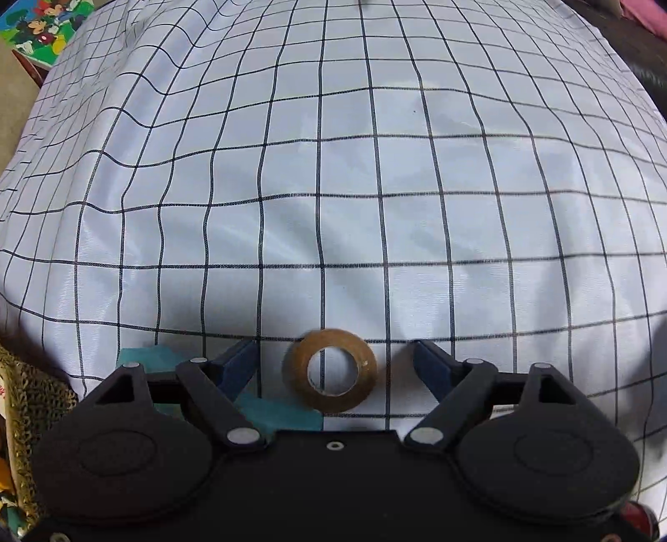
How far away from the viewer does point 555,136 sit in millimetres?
156

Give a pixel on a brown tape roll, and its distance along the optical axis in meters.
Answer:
(332,370), 0.151 meters

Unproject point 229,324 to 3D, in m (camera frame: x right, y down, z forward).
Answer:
(-0.058, 0.029, 0.161)

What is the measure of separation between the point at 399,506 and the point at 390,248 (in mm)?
130

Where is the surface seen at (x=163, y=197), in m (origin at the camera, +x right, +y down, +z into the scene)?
(-0.112, -0.048, 0.176)

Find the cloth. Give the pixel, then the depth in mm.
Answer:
(334,188), 168 mm

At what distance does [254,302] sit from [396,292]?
2.93 inches

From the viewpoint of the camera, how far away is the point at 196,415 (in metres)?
0.07

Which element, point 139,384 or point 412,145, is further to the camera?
point 412,145

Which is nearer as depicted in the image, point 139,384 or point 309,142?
point 139,384

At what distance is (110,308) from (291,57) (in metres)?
0.23

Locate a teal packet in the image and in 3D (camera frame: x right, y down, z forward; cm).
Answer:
[267, 411], at (-3.4, 6.9, 14.1)

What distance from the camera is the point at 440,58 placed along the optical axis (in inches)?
7.39

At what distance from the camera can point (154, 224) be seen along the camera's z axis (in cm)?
17.3

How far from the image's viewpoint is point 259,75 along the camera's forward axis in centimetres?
20.0

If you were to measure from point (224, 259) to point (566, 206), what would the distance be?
0.20 meters

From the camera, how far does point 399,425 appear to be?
0.14 metres

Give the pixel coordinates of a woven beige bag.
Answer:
(25, 400)

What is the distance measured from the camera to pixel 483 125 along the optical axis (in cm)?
16.5

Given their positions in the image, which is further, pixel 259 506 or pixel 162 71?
pixel 162 71

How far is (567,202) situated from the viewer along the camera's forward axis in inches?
5.66
